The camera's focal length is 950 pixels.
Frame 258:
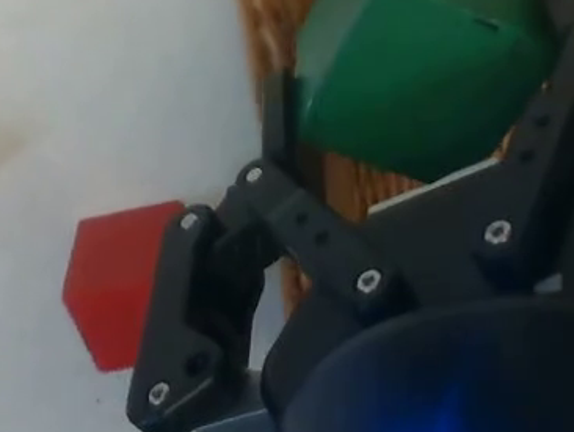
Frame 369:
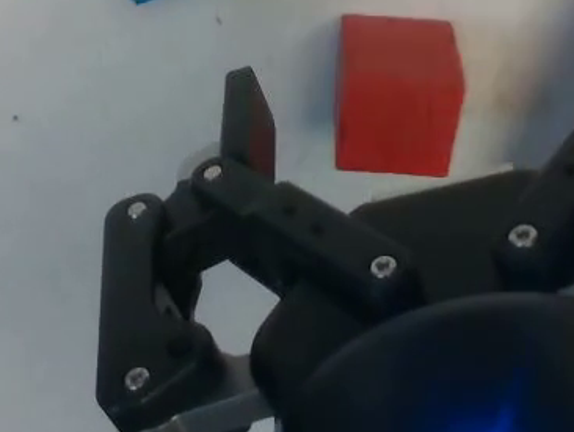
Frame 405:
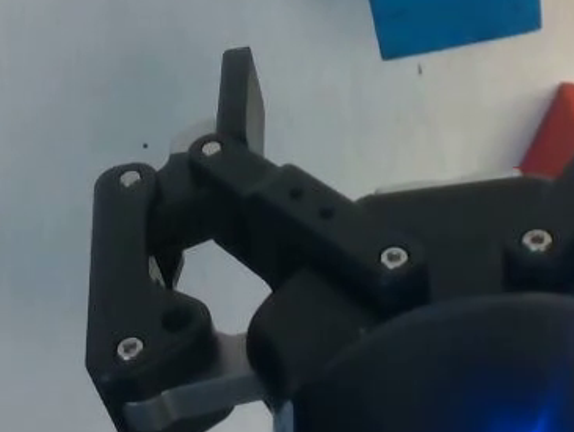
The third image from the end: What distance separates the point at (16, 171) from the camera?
0.421 m
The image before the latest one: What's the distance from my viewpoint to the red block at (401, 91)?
0.378 m
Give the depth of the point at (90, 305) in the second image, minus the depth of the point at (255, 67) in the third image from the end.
0.218 m
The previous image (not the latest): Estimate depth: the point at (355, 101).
0.382 m
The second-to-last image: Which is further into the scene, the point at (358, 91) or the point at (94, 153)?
the point at (94, 153)
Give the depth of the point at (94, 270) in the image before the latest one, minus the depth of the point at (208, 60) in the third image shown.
0.165 m
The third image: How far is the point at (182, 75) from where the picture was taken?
0.362 m
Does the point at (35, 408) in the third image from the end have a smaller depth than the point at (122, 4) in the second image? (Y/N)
N
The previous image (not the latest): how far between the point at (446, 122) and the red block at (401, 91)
0.025 m
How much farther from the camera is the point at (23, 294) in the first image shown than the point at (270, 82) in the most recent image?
0.103 m
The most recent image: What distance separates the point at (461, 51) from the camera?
0.352 m
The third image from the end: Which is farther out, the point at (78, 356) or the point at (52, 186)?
the point at (78, 356)
